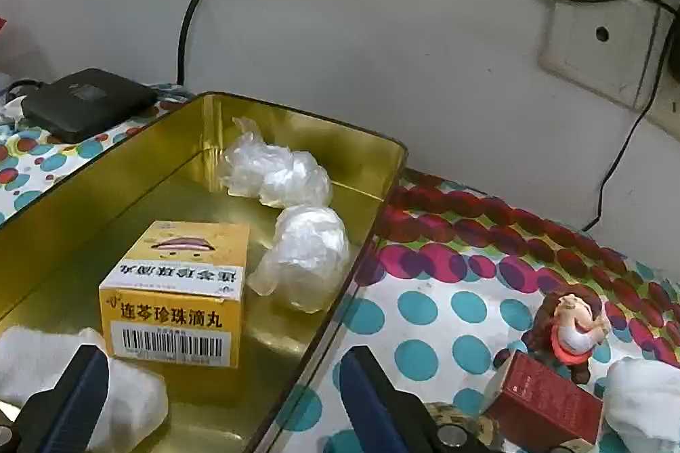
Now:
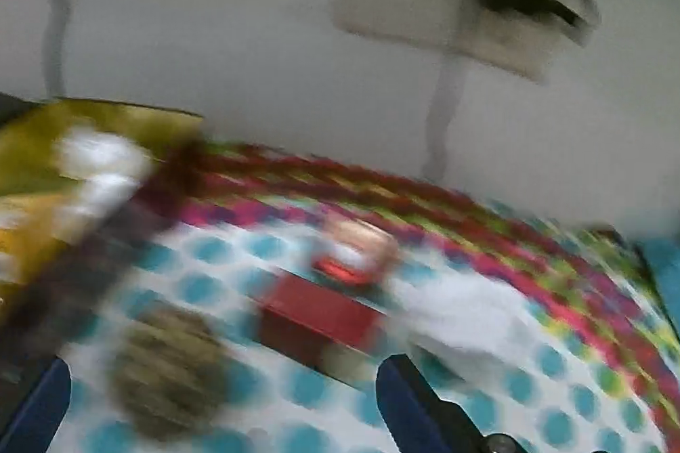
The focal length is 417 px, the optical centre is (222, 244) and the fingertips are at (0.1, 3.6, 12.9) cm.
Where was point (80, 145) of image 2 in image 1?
[250, 158]
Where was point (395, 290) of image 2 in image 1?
[596, 371]
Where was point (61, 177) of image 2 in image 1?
[220, 193]
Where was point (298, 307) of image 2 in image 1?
[532, 394]
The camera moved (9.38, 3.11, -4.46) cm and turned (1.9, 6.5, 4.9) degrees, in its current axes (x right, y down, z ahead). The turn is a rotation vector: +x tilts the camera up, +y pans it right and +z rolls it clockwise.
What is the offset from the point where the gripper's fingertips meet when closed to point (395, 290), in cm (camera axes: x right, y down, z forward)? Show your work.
Same point in image 1: (596, 371)
Lens distortion: too large to triangulate
Depth by eye ≈ 23.7 cm
Right of the camera ≈ 10.5 cm
Down from the camera ≈ 2.8 cm
From the fingertips = (right, down, depth) − fingertips = (10.5, 2.8, 23.7) − (0.1, 3.6, 12.9) = (10.4, -0.8, 10.8) cm
If I closed now, would that point be between the fingertips? no
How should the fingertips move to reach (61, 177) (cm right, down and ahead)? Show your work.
Same point in image 1: (220, 193)
Lens distortion: too large to triangulate
Depth by eye ≈ 33.1 cm
Right of the camera ≈ -13.6 cm
Down from the camera ≈ -5.7 cm
From the fingertips = (right, down, depth) − fingertips = (-13.6, -5.7, 33.1) − (0.1, 3.6, 12.9) = (-13.7, -9.3, 20.2) cm
If I closed now, would that point be between the fingertips? no
